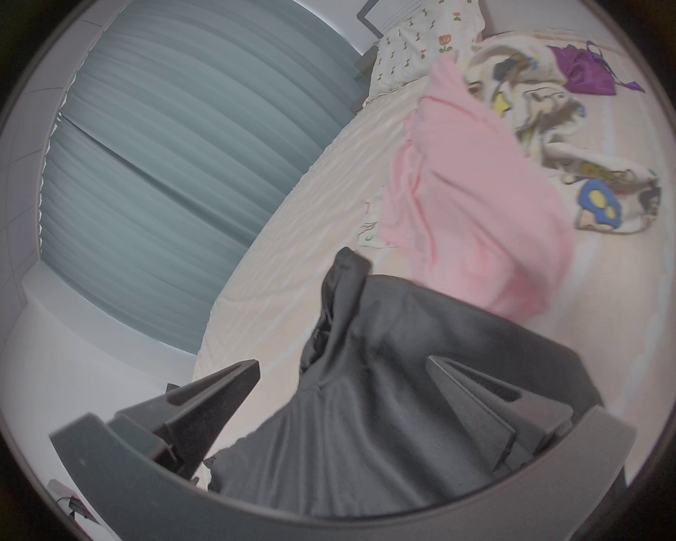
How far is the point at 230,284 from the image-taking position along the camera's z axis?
94.4cm

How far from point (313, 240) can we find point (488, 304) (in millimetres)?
312

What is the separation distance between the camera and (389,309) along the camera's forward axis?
0.460ft

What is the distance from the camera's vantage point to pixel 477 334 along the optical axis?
8.0cm

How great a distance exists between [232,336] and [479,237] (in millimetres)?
590

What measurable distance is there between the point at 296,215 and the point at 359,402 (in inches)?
21.21

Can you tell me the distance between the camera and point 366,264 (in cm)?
19.7

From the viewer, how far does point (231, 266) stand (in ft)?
4.571

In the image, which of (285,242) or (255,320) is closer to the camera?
(255,320)

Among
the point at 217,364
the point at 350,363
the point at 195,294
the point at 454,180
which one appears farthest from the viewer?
the point at 195,294

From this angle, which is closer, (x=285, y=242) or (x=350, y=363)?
(x=350, y=363)

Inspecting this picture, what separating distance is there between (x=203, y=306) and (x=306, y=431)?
1882mm

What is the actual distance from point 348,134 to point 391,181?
0.666m

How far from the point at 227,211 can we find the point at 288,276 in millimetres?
1157

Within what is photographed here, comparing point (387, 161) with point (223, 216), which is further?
point (223, 216)

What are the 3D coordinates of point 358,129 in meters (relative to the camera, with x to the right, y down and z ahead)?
(0.081, -0.548, 0.598)

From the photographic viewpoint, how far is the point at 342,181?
1.326ft

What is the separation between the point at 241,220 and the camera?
1.238m

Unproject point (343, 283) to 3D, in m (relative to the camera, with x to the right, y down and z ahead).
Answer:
(0.006, 0.013, 0.194)

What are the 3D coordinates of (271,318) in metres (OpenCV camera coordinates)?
(-0.123, 0.089, 0.325)

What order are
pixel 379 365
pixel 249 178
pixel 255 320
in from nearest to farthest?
pixel 379 365 → pixel 255 320 → pixel 249 178

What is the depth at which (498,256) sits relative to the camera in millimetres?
83

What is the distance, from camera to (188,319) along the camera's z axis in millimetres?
1537
